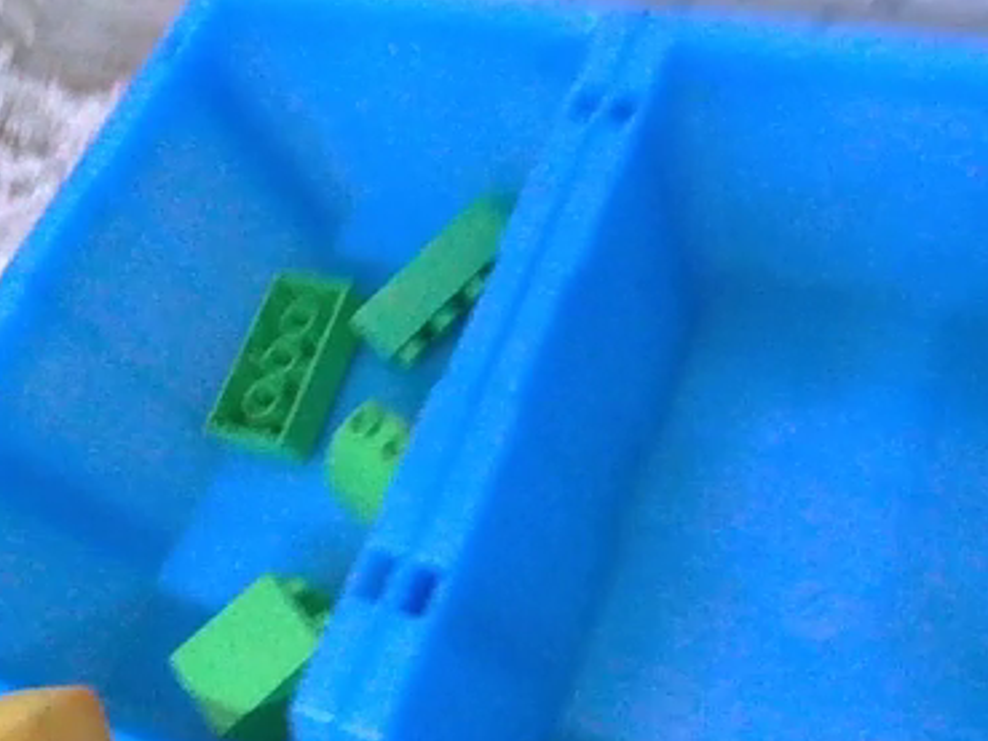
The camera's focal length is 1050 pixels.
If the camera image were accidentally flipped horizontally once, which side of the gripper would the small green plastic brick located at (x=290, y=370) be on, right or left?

Right

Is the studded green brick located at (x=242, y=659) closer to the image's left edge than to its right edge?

Yes

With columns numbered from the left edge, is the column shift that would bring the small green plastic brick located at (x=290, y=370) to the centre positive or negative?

Positive

